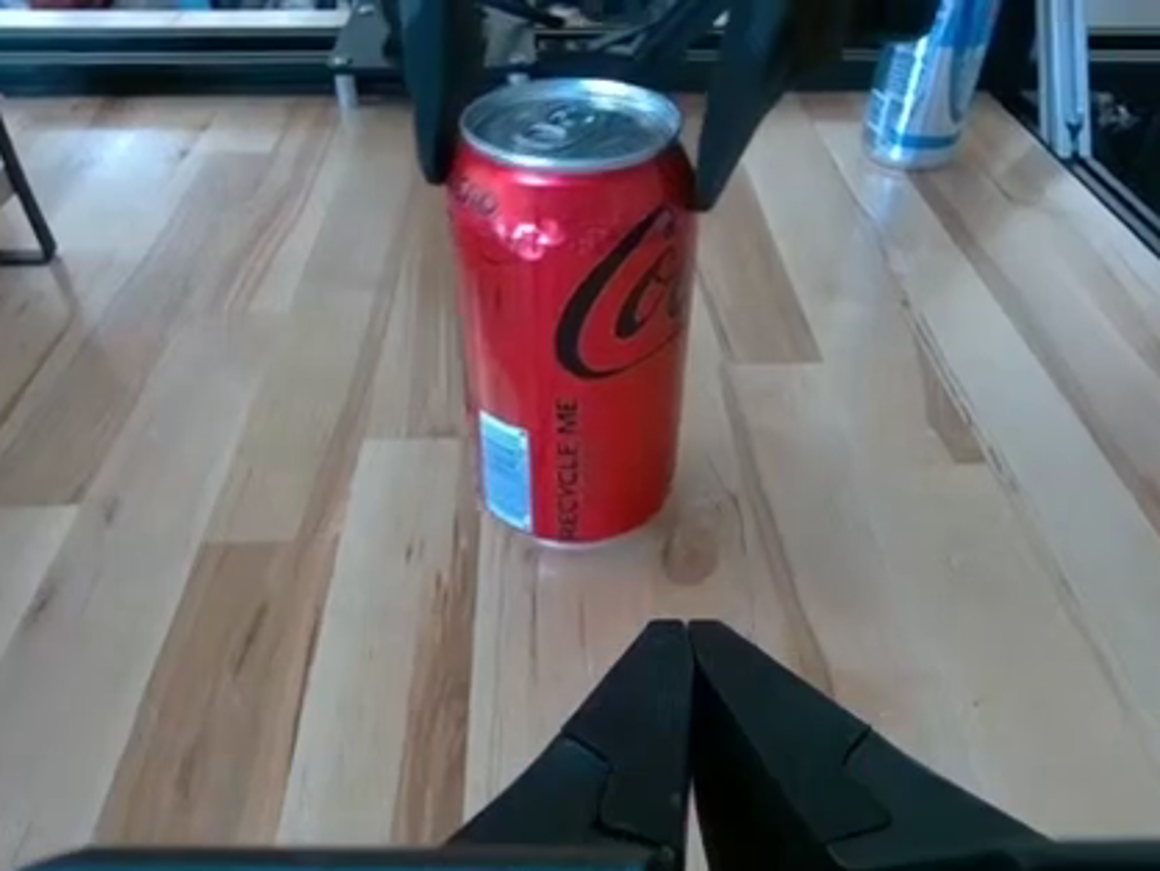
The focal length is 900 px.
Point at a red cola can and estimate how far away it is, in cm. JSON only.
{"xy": [575, 176], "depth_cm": 20.5}
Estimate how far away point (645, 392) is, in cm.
24.8
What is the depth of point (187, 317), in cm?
37.8
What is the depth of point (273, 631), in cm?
25.6
